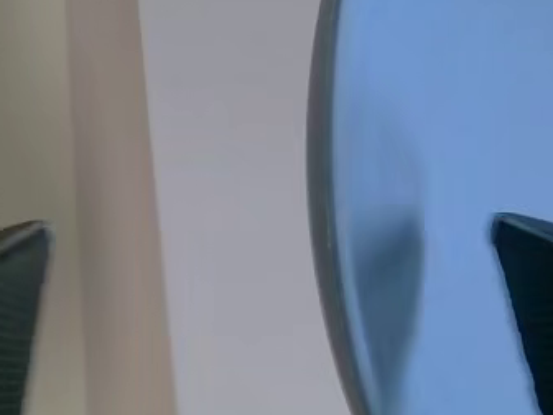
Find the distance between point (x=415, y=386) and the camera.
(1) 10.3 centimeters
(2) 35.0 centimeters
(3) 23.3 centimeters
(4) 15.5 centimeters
1
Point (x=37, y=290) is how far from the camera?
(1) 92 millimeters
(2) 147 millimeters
1
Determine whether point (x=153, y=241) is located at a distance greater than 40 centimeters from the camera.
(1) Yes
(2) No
1
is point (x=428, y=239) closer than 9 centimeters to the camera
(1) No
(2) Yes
1
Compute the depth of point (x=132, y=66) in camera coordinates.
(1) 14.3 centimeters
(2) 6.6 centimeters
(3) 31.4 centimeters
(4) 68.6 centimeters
4
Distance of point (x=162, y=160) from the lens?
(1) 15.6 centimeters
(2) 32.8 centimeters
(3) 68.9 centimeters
3
